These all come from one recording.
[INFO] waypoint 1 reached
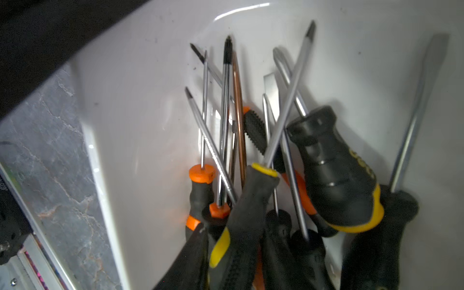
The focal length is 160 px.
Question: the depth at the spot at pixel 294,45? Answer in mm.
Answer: About 95mm

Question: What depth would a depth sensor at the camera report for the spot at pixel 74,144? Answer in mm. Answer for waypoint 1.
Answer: About 218mm

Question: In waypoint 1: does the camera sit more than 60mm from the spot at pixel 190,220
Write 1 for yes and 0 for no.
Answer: 1

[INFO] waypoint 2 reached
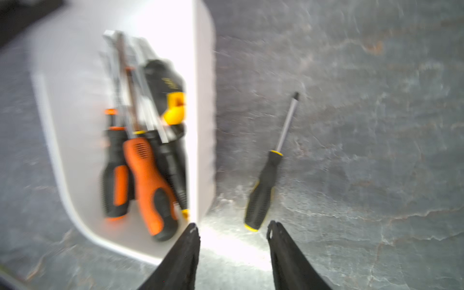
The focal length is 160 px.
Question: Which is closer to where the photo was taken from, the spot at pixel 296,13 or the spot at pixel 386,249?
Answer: The spot at pixel 386,249

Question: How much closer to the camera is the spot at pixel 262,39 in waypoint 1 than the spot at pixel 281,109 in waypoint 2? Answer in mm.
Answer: 101mm

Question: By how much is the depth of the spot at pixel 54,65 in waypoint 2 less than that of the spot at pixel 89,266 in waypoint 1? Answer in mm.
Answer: 43mm

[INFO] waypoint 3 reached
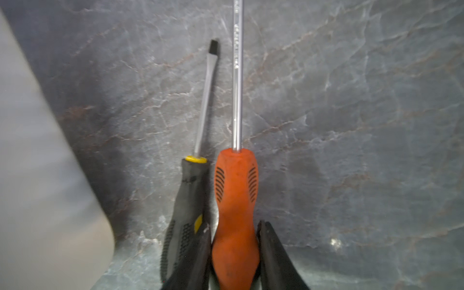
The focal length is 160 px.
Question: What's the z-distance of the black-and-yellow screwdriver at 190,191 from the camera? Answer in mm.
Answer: About 102mm

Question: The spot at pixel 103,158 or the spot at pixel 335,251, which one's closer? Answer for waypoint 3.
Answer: The spot at pixel 335,251

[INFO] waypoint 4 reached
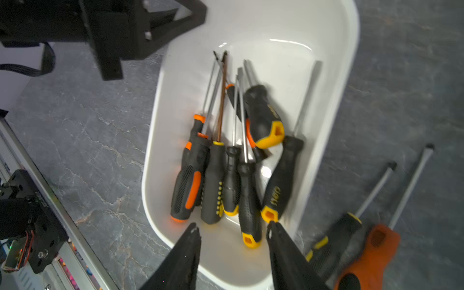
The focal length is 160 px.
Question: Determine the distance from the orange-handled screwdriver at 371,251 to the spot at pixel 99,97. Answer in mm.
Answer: About 469mm

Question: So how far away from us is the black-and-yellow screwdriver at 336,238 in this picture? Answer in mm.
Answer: About 167mm

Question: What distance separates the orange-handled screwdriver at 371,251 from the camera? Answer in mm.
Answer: About 158mm

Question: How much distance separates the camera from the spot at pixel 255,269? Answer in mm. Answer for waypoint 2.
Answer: About 184mm

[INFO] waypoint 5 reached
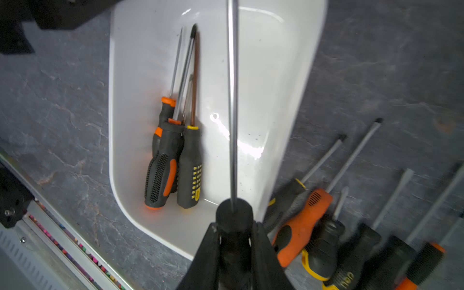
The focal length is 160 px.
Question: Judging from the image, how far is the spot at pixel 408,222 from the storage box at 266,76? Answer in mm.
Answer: About 225mm

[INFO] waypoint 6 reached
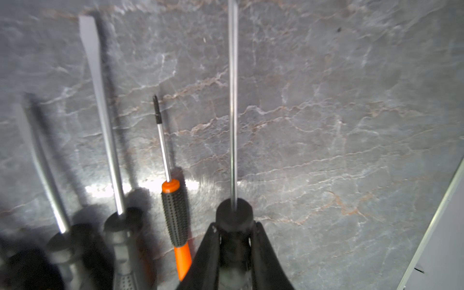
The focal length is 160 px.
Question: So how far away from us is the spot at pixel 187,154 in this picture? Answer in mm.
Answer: About 106mm

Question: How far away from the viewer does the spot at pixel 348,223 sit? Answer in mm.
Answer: About 150mm

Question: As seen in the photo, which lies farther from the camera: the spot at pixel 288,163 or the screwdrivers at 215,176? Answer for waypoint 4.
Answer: The screwdrivers at 215,176

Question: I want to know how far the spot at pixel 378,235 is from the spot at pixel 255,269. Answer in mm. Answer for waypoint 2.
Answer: About 132mm

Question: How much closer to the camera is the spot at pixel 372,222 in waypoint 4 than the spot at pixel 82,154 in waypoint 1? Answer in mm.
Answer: 37mm

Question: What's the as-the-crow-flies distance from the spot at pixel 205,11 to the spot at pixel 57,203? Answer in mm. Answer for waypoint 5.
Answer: About 354mm

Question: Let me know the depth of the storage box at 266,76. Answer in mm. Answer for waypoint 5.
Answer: About 172mm

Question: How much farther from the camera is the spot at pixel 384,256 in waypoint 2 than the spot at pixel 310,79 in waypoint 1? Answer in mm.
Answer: 67mm

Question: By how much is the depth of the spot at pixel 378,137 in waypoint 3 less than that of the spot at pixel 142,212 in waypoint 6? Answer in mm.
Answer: 25mm

